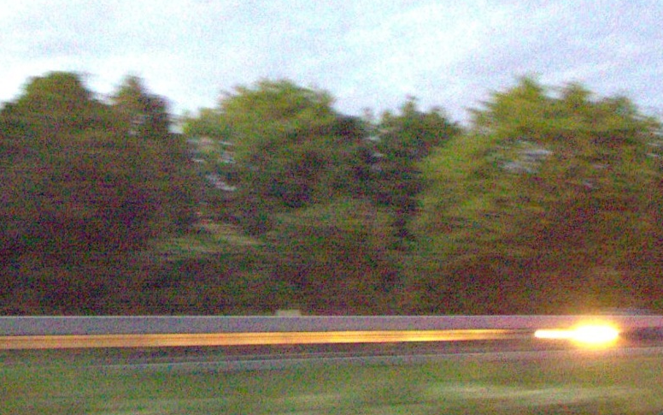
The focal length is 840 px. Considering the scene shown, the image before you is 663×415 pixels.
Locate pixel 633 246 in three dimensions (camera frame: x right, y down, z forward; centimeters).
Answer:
(1217, 164, 3723)

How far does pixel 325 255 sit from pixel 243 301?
3.63 metres

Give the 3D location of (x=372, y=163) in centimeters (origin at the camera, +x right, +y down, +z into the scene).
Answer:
(232, -247, 5201)

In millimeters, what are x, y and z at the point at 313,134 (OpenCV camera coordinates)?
(-1004, -3360, 41766)

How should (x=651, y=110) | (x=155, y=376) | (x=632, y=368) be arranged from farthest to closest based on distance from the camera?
(x=651, y=110), (x=632, y=368), (x=155, y=376)

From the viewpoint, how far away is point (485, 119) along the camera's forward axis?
3355cm

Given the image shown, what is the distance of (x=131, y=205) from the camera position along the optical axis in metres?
22.6

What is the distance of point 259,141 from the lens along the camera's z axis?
138 feet

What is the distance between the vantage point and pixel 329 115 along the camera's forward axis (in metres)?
46.1

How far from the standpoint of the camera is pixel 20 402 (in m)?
6.44

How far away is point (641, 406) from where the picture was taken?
30.1 feet

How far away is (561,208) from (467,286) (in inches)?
167

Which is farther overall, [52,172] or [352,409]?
[52,172]

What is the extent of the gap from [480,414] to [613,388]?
2.36 metres

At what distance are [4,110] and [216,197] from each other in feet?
37.1

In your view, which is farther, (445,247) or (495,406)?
(445,247)

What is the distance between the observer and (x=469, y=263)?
122 ft

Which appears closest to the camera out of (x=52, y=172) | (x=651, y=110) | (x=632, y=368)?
(x=632, y=368)

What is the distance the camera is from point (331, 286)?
92.0ft

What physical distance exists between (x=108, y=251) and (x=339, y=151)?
22916 mm

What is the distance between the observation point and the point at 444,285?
32.3m

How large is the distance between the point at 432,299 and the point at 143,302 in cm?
1276

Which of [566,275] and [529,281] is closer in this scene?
[529,281]
